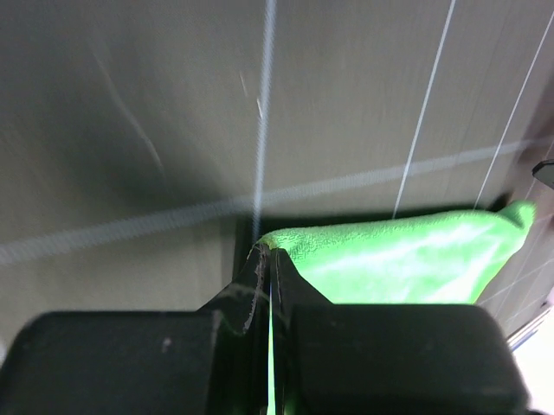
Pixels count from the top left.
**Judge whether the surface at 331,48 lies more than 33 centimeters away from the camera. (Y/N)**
N

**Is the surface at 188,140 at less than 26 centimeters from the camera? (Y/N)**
Y

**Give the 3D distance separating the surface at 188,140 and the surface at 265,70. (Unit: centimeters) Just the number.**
4.0

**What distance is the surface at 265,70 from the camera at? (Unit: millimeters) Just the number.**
129

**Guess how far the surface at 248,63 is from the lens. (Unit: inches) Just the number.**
4.9

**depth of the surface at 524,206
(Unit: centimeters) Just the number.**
29.7

